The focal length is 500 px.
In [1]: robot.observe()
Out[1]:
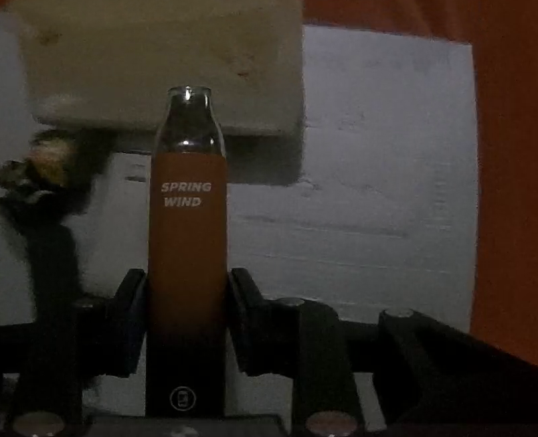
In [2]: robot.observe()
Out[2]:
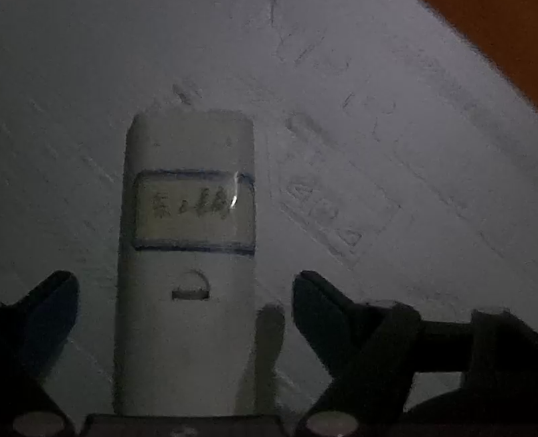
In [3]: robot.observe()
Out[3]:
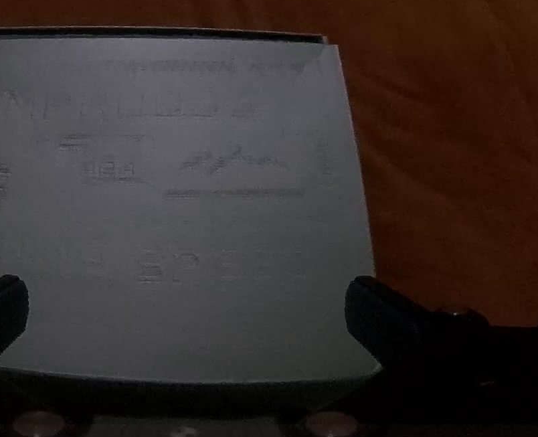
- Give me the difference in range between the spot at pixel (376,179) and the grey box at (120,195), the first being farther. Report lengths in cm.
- 6.6 cm
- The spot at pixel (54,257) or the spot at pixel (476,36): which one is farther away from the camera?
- the spot at pixel (476,36)
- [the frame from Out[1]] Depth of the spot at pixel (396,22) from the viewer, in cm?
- 32.4 cm
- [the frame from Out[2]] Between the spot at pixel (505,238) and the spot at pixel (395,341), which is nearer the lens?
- the spot at pixel (395,341)
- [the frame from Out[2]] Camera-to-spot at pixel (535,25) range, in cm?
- 28.7 cm
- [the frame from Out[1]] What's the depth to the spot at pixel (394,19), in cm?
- 32.5 cm
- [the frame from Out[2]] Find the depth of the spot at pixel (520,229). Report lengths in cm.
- 22.1 cm
